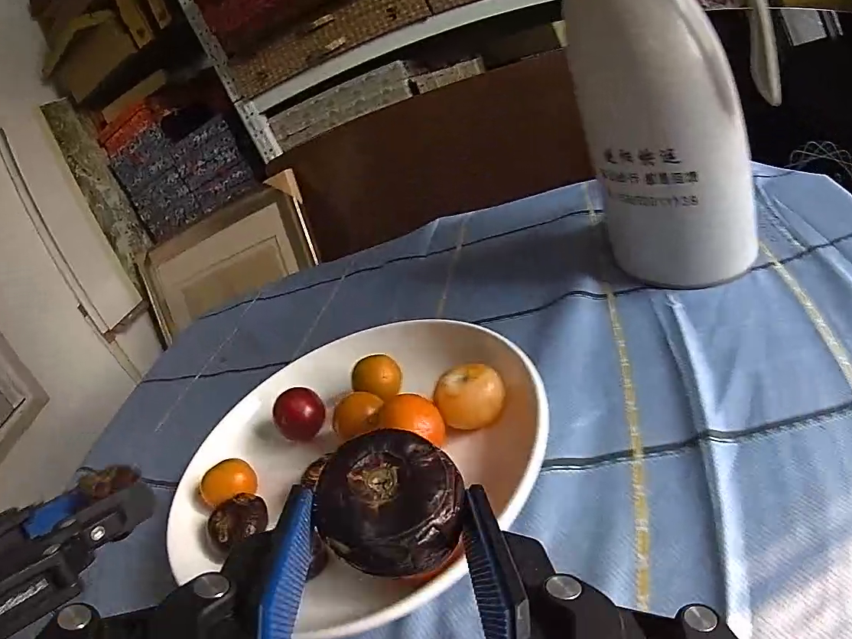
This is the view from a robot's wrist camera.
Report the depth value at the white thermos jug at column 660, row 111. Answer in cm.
24.0 cm
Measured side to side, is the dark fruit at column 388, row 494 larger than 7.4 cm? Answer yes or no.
no
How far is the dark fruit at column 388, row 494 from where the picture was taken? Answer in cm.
12.2 cm
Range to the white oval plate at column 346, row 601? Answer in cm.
22.3 cm
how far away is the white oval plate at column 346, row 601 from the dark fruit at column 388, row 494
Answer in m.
0.132 m
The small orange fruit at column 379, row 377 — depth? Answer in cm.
32.2 cm
